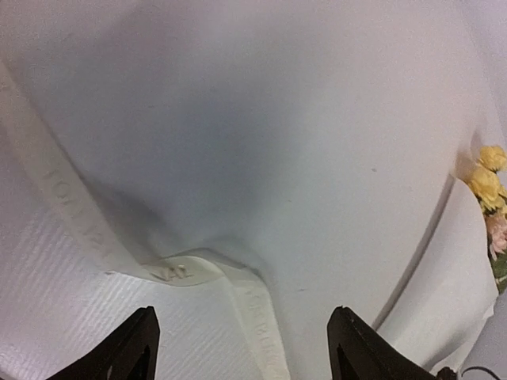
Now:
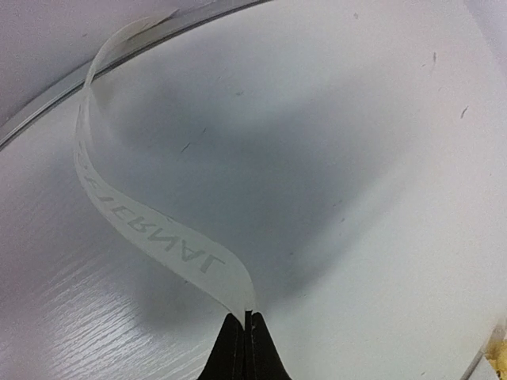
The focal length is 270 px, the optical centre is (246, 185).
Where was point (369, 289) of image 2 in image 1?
[249, 35]
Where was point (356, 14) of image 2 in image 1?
out of view
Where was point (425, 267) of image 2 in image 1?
[318, 29]
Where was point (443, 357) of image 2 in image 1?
[396, 154]
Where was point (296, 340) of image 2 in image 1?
[176, 80]
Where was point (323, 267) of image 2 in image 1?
[187, 12]
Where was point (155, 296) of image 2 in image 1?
[43, 54]
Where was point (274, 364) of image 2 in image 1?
on the gripper
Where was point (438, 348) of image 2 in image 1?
[383, 137]
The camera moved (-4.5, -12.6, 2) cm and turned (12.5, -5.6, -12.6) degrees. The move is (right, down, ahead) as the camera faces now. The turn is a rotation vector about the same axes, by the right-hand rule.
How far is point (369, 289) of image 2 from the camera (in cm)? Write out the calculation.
Match in image 1: (249, 35)
Lens distortion: too large to triangulate
Depth ≈ 15.5 cm
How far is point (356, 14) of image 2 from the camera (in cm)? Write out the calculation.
Match in image 1: out of view, so can't triangulate
Depth ≈ 16.5 cm
